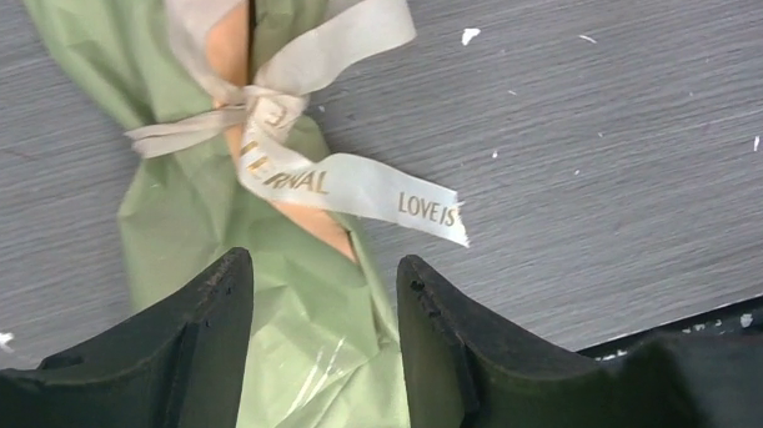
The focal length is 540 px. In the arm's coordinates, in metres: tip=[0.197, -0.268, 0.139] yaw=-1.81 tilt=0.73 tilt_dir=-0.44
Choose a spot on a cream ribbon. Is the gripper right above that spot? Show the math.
Cream ribbon: at (347, 184)
Spot straight below the gripper: (291, 212)
Error right in the image ~ 0.024 m
Error up in the image ~ 0.010 m
Image right, in the arm's axes = (cos(yaw), sin(yaw)) = (cos(-1.81), sin(-1.81)) = (-0.237, -0.972)
Image up, in the arm's axes = (-sin(yaw), cos(yaw)) = (0.972, -0.237)
Move = error right * image right + error up * image up = 0.024 * (-0.237, -0.972) + 0.010 * (0.972, -0.237) = (0.004, -0.026) m
New position = tip + move = (0.197, -0.268) + (0.004, -0.026) = (0.201, -0.294) m
Length of the move = sqrt(0.004**2 + (-0.026)**2) = 0.026 m
Lined up (within 0.02 m)? 0.026 >= 0.02, so no
